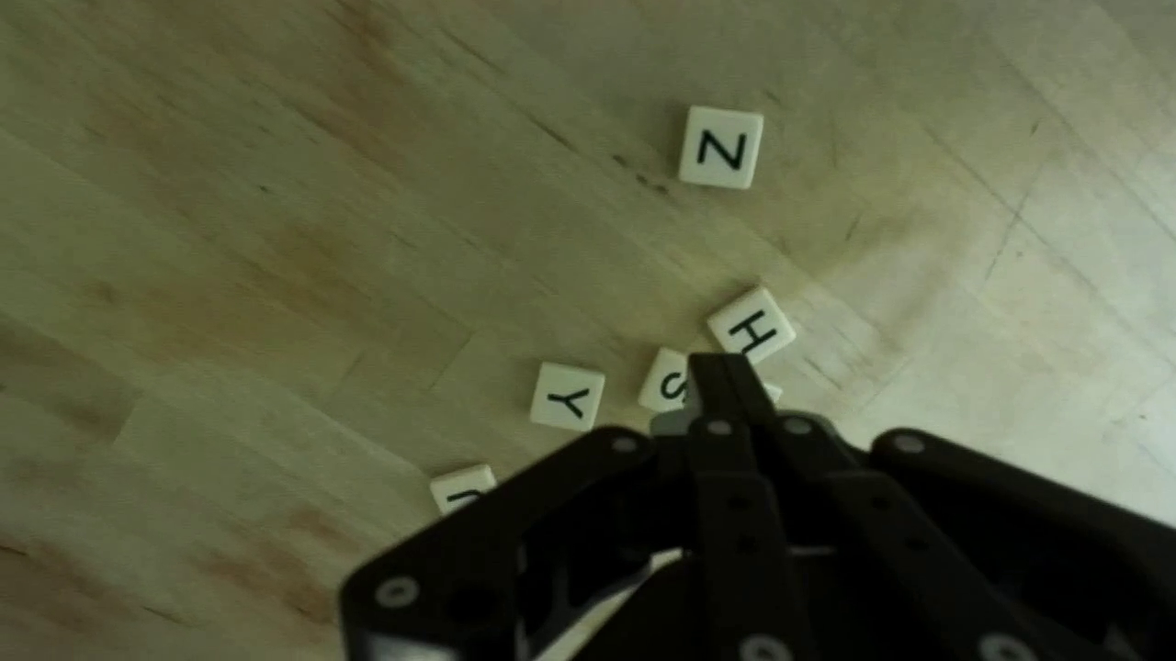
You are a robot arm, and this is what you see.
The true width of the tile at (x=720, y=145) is 2 centimeters.
